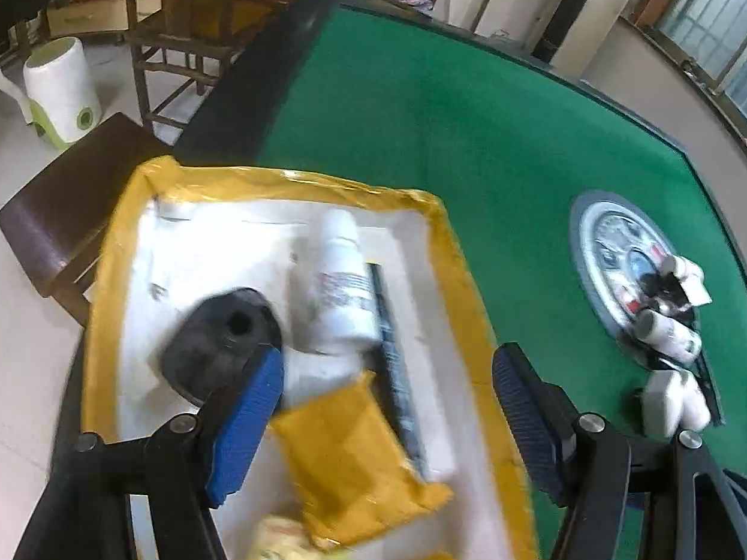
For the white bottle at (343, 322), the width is 3.1 cm.
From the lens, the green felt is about 35.0 cm away.
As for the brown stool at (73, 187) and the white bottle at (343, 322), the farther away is the brown stool.
